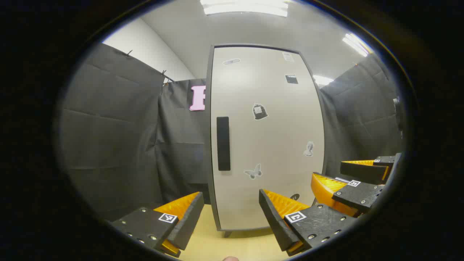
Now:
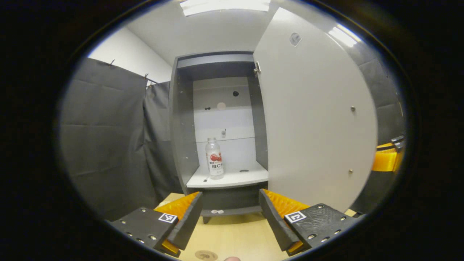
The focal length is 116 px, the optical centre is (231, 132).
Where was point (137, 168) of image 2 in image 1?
[145, 170]
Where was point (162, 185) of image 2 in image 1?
[171, 191]
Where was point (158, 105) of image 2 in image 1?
[175, 104]
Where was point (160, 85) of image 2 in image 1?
[178, 83]
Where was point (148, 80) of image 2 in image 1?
[165, 77]
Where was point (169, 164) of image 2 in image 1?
[183, 169]
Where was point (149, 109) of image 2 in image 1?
[165, 107]
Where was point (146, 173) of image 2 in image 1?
[155, 177]
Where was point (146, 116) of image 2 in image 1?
[161, 115]
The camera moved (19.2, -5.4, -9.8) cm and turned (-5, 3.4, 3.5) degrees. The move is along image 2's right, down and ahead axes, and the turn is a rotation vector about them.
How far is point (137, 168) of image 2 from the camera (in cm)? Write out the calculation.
Same point in image 1: (145, 170)
Lens distortion: too large to triangulate
Estimated depth ≈ 94.5 cm
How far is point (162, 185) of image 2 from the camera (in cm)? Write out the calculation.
Same point in image 1: (171, 191)
Lens distortion: too large to triangulate
Estimated depth ≈ 113.2 cm
